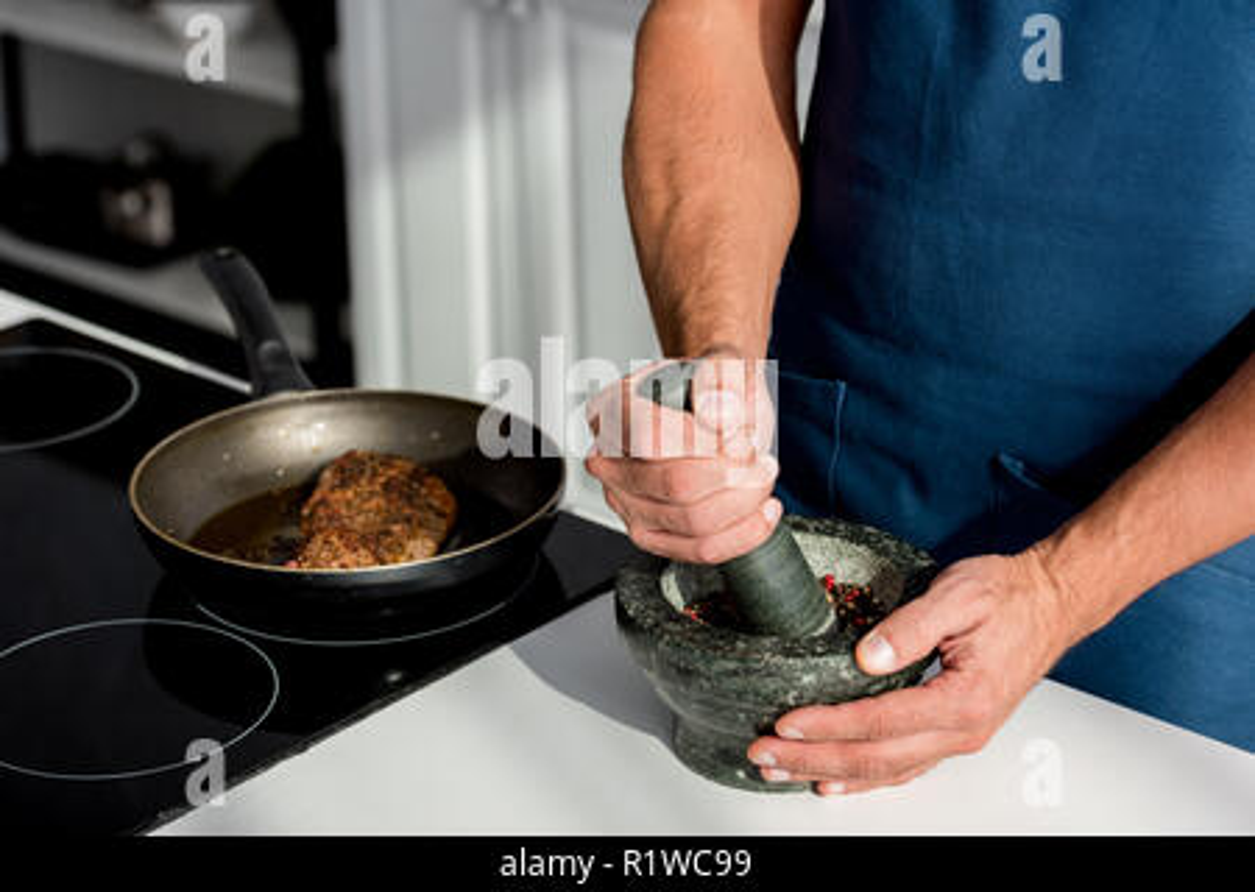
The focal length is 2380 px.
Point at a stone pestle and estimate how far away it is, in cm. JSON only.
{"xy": [768, 564], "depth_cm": 112.4}
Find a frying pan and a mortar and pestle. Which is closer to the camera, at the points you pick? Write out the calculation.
Frying pan: pixel (313, 444), depth ≈ 142.9 cm
Mortar and pestle: pixel (768, 625), depth ≈ 114.0 cm
Comparison: 114.0 < 142.9
Answer: mortar and pestle
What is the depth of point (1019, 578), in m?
1.199
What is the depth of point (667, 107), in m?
1.462
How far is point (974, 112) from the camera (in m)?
1.323
